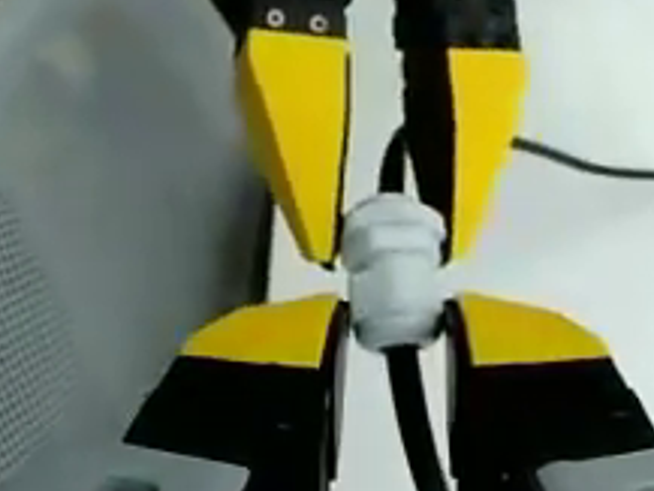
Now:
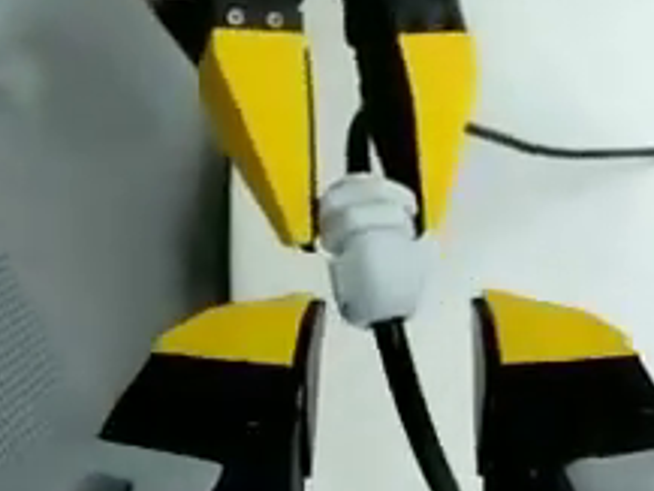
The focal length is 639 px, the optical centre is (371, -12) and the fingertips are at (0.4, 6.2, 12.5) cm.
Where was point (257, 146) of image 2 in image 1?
[285, 158]
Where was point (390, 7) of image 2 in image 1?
[443, 16]
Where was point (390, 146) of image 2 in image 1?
[426, 164]
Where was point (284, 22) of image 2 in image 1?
[328, 26]
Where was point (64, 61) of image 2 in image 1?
[114, 43]
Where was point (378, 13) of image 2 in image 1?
[430, 22]
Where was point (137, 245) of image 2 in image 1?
[170, 245]
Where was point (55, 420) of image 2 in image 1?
[77, 423]
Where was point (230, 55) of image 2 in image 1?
[265, 59]
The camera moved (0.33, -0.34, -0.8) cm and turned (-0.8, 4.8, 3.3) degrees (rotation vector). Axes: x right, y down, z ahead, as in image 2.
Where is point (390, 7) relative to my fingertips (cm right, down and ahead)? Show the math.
In image 1: (443, 16)
Lens distortion: small
Corrected for the turn = (443, 16) rotated by (0.8, -4.8, -3.3) degrees = (390, 4)
Parallax in y = 4 - 7 = -3 px, too small to triangulate
Depth by eye ≈ 16.9 cm
Right of the camera = (x - centre x) * depth / focal length = (390 - 371) * 16.9 / 639 = 0.5 cm
Down from the camera = (y - centre y) * depth / focal length = (7 - (-12)) * 16.9 / 639 = 0.5 cm
Offset = (right, down, depth) - fingertips = (0.5, 0.5, 16.9) - (0.4, 6.2, 12.5) = (0.1, -5.7, 4.4) cm
Would the fingertips close on that exact spot? no
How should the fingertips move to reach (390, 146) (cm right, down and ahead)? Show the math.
In image 1: (426, 164)
Lens distortion: too large to triangulate
Depth by eye ≈ 16.5 cm
Right of the camera = (x - centre x) * depth / focal length = (390 - 371) * 16.5 / 639 = 0.5 cm
Down from the camera = (y - centre y) * depth / focal length = (146 - (-12)) * 16.5 / 639 = 4.1 cm
Offset = (right, down, depth) - fingertips = (0.5, 4.1, 16.5) - (0.4, 6.2, 12.5) = (0.1, -2.1, 4.0) cm
Would the fingertips close on that exact spot? no
